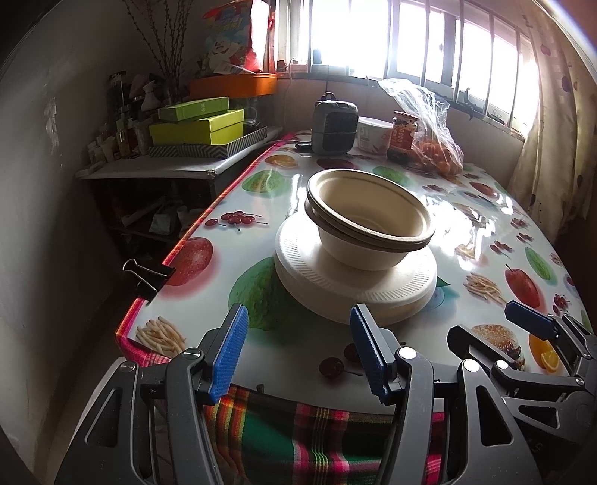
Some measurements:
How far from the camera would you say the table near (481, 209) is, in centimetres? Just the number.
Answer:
37.8
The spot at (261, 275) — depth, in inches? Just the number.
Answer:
9.3
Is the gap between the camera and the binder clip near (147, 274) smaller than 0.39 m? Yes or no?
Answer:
yes
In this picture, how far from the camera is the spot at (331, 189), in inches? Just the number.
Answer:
9.5
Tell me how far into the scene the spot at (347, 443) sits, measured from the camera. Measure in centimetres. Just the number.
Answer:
12.0
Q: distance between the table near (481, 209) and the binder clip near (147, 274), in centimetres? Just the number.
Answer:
61.3
